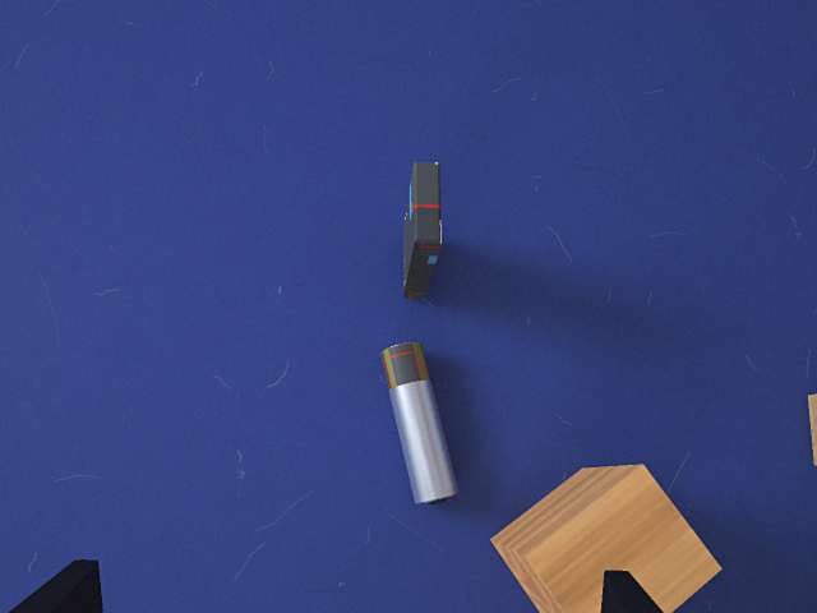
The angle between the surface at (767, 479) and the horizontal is 0°.
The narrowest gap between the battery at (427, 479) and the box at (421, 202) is 1.8 centimeters.
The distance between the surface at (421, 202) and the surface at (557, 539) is 9.5 centimeters.
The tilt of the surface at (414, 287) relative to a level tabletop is 90°.
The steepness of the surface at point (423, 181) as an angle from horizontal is 2°.
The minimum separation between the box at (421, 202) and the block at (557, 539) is 7.8 centimeters.
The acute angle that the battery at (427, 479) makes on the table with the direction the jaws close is 75°.
